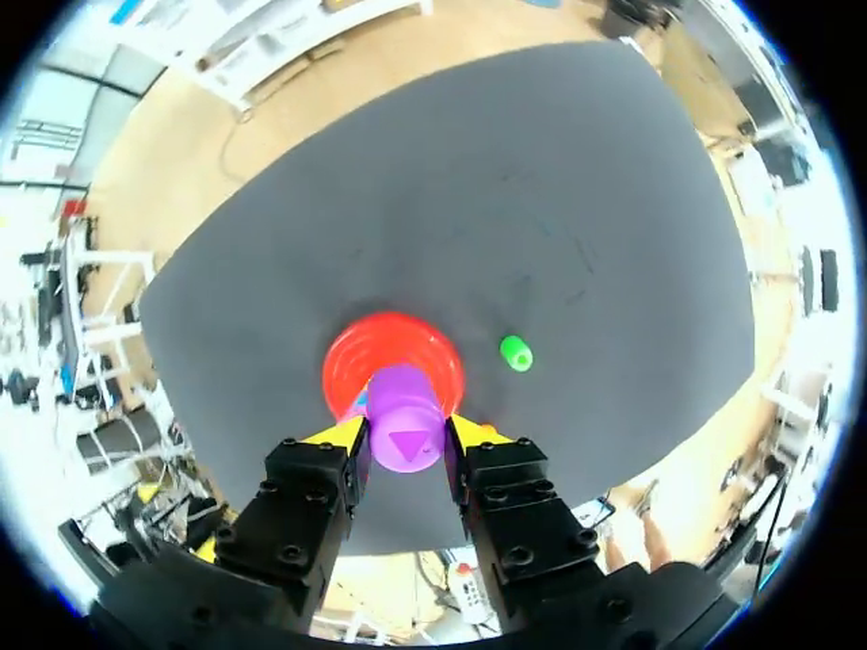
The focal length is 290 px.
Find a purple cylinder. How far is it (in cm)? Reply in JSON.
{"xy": [404, 412], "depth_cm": 10.4}
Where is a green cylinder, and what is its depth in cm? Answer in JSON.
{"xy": [516, 351], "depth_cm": 27.5}
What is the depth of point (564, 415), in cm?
32.3
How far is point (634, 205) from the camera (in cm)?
27.4
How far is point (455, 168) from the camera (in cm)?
30.2
